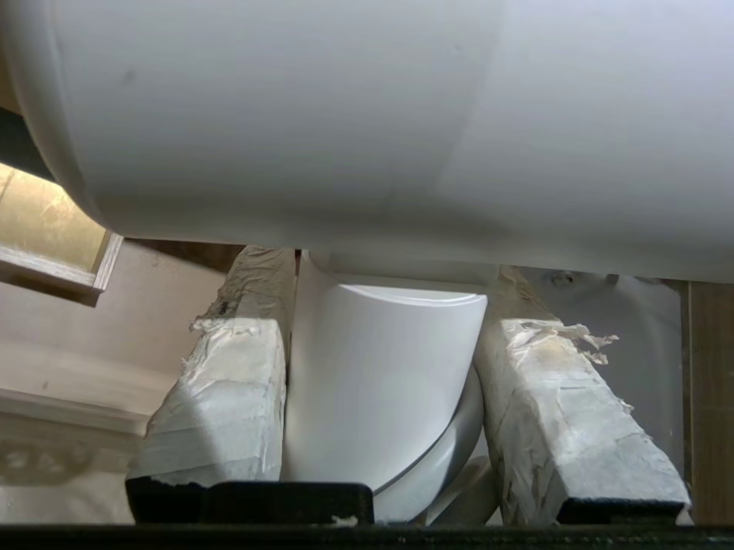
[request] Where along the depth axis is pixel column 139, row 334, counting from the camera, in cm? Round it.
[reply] 77 centimetres
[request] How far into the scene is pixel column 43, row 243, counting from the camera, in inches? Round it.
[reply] 36 inches
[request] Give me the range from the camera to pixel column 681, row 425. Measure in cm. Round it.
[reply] 100 centimetres
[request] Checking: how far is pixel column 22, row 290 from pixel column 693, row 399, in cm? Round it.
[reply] 127 centimetres
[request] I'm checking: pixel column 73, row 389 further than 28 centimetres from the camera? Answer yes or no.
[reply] yes
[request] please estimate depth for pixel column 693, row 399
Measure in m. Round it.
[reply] 1.08 metres
